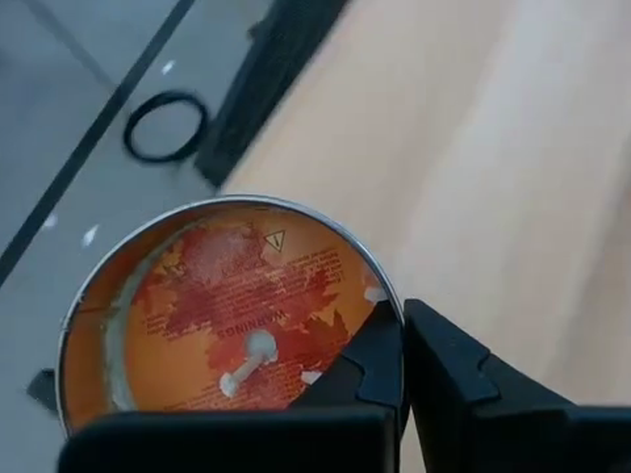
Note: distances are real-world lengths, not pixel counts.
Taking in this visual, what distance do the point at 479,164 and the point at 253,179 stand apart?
0.418ft

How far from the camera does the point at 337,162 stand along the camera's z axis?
244mm

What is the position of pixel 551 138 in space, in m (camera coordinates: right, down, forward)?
(0.131, -0.054, 0.224)

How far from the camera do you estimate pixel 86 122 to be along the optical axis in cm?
176.0

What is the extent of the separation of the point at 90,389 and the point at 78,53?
2191 mm

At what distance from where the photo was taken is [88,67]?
187.4cm

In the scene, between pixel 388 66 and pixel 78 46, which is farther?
pixel 78 46

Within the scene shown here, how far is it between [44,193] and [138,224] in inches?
17.17

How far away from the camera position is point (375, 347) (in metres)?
0.077

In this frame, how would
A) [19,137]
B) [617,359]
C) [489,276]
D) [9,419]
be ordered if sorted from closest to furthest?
[489,276]
[617,359]
[9,419]
[19,137]

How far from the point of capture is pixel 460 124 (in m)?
0.238

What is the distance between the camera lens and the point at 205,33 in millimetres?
1816

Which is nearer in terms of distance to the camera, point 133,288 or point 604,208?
point 133,288

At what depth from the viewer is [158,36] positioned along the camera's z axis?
1.859m

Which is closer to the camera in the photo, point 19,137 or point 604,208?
point 604,208

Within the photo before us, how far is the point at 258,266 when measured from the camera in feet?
0.400

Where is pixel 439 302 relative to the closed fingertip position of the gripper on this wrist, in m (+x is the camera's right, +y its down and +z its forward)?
(0.041, 0.012, 0.096)

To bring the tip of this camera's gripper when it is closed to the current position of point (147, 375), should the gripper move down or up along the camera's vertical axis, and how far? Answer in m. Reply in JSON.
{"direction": "down", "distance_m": 0.020}

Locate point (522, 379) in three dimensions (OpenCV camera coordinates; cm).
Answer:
(3.2, 2.2, 6.3)

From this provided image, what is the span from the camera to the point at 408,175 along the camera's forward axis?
9.16 inches

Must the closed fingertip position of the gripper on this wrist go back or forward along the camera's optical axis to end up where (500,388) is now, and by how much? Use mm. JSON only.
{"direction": "back", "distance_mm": 48}

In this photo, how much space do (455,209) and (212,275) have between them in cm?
14.3

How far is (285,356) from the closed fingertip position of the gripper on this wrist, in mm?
34

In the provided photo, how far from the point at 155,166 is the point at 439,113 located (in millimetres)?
1513

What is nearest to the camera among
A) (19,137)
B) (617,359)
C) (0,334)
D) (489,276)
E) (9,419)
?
(489,276)

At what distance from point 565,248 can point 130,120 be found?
5.725 feet

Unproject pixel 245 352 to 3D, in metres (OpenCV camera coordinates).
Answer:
(-0.019, 0.033, 0.122)
